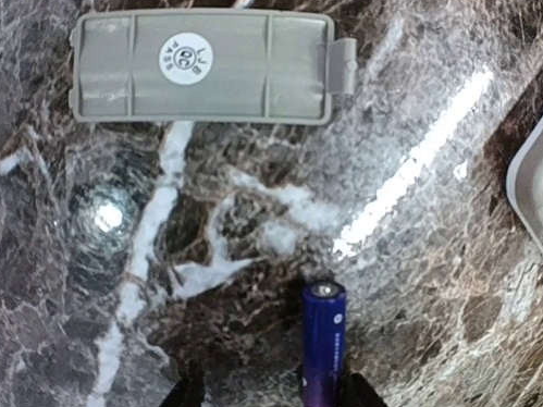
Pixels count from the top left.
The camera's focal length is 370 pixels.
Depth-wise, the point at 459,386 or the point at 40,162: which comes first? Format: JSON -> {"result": "point at 40,162"}
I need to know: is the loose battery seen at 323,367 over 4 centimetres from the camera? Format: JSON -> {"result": true}
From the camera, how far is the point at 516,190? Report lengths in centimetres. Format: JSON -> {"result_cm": 8.0}
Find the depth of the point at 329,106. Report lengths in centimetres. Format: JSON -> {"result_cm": 7.6}
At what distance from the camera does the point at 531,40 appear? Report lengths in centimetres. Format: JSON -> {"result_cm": 7.9}
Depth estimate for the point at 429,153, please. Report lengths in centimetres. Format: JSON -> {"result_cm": 8.4}
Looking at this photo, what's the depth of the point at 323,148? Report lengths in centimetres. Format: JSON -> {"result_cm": 8.1}
